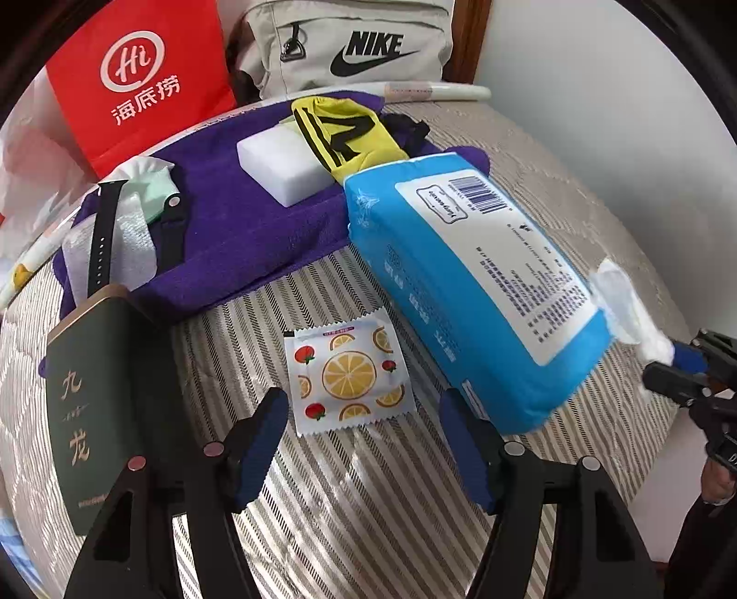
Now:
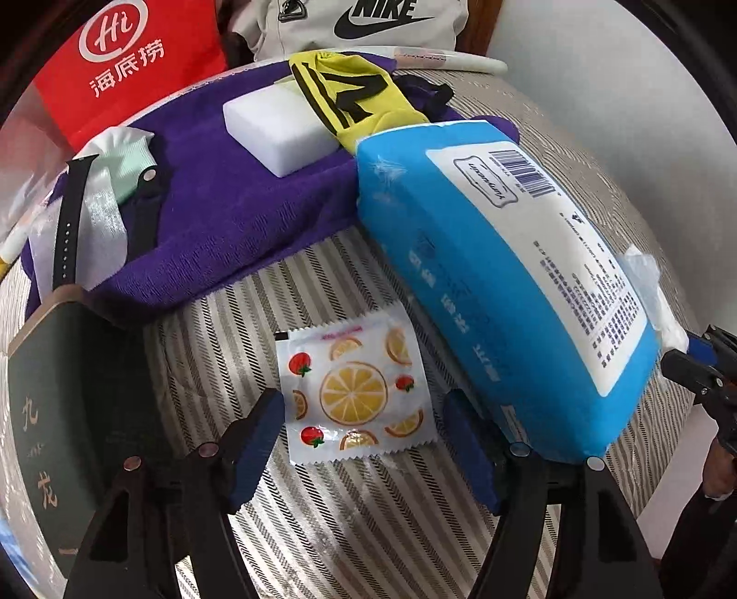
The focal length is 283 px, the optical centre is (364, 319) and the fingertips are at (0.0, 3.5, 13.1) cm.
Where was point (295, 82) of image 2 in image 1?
[297, 125]
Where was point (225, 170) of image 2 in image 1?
[240, 201]
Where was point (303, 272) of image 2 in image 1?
[306, 283]
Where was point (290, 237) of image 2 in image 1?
[296, 255]
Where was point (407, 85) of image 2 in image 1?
[392, 123]
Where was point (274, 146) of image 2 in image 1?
[281, 181]
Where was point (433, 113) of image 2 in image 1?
[413, 147]
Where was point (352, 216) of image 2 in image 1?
[345, 238]
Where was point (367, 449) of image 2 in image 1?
[361, 418]
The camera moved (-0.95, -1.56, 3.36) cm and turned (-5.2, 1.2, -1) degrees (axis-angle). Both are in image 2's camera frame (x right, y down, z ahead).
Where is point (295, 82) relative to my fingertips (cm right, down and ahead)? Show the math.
Same point in image 1: (297, 125)
Lens distortion: too large to triangulate
Depth by eye ≈ 16.9 cm
Right of the camera ≈ -5.7 cm
Down from the camera ≈ -19.8 cm
From the fingertips = (right, down, depth) - fingertips = (-5.7, -19.8, 16.9) - (0.0, 3.5, 13.1) = (-5.7, -23.3, 3.8) cm
Between the fingers? no
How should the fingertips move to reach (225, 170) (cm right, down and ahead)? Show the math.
Same point in image 1: (240, 201)
Lens distortion: too large to triangulate
Depth by eye ≈ 16.1 cm
Right of the camera ≈ -9.7 cm
Down from the camera ≈ -10.4 cm
From the fingertips = (right, down, depth) - fingertips = (-9.7, -10.4, 16.1) - (0.0, 3.5, 13.1) = (-9.7, -13.9, 3.0) cm
Between the fingers? no
